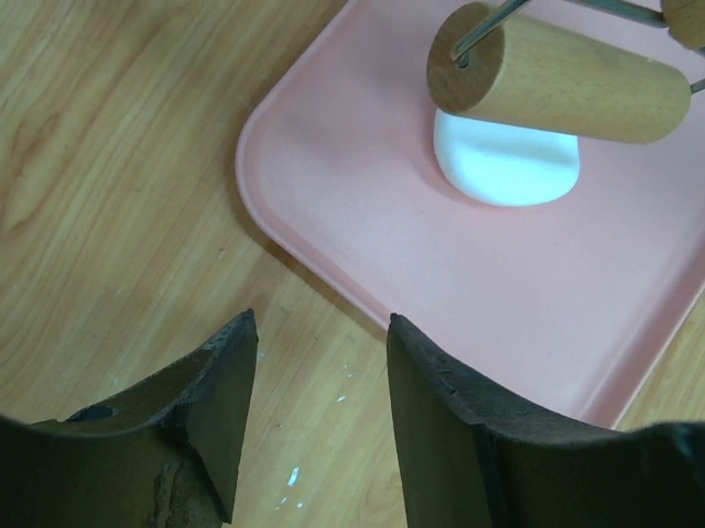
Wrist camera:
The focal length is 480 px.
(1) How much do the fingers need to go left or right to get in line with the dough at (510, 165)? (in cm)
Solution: 8.0 centimeters right
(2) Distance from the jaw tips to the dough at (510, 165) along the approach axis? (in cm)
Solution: 8.1 centimeters
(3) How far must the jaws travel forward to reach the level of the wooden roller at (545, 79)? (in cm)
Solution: 4.2 centimeters
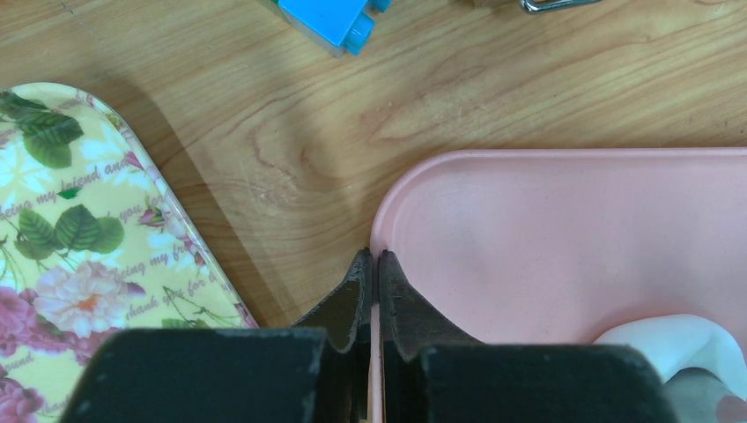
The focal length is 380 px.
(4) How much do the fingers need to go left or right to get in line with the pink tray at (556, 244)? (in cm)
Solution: 7.3 centimeters right
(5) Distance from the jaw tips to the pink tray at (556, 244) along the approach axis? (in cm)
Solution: 0.8 centimeters
